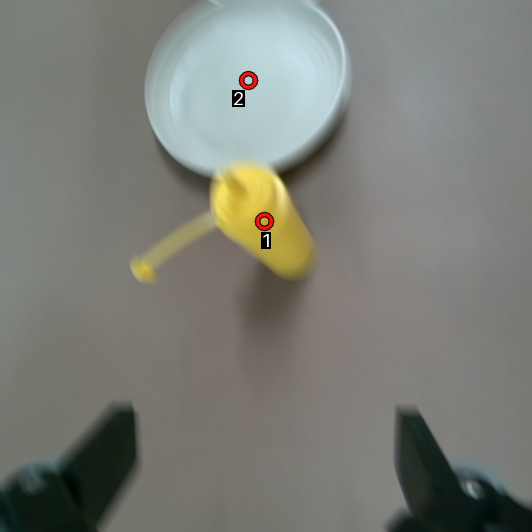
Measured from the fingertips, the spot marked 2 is 36.9 centimeters away.
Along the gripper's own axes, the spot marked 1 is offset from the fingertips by 0.9 centimeters to the left, 6.9 centimeters up and 10.9 centimeters forward.
